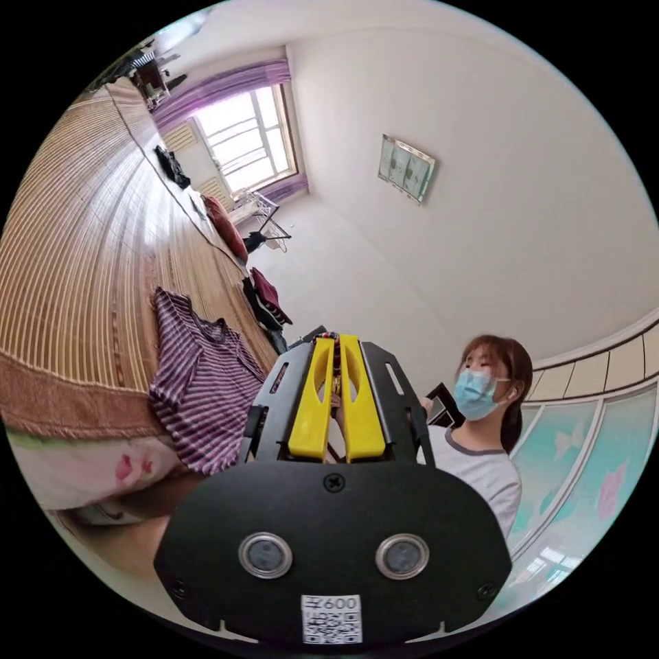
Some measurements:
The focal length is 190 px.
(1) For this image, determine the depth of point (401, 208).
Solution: The depth is 92.9 in.
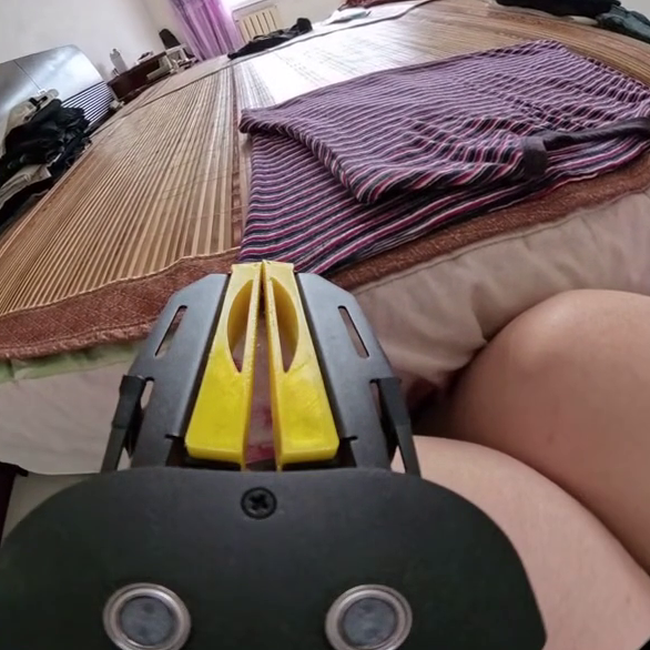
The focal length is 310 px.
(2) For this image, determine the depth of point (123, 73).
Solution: The depth is 56.7 in.
